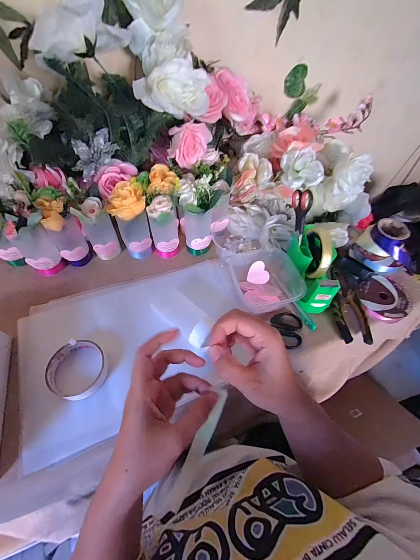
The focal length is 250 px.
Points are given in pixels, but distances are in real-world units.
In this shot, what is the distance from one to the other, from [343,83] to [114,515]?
90.3cm

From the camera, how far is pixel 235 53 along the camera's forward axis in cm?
49.1

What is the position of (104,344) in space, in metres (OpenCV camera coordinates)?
(-0.169, 0.103, 0.399)

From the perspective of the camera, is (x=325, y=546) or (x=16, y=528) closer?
(x=325, y=546)

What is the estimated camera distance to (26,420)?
336 millimetres

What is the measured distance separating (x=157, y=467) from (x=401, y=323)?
1.797 ft

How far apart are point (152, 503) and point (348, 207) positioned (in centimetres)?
67.2

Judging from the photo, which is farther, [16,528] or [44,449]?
[16,528]

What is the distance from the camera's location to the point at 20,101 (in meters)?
0.358

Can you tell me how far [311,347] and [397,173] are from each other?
1027 mm

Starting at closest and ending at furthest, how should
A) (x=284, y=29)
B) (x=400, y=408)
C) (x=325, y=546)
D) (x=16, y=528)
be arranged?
(x=325, y=546) → (x=16, y=528) → (x=284, y=29) → (x=400, y=408)

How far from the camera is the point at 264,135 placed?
0.536 meters

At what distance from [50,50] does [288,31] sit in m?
0.448

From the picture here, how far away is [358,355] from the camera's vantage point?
0.498 meters

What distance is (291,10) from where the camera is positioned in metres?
0.468

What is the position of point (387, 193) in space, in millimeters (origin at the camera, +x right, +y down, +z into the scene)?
(556, -271, 782)

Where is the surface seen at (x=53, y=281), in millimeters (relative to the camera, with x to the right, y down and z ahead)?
(-303, 3, 485)

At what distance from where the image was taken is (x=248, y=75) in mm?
532

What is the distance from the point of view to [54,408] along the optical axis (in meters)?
0.342

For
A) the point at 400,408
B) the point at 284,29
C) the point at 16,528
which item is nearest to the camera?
the point at 16,528

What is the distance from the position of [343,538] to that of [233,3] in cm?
73.7

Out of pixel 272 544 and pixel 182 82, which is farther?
pixel 182 82

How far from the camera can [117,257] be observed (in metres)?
0.542
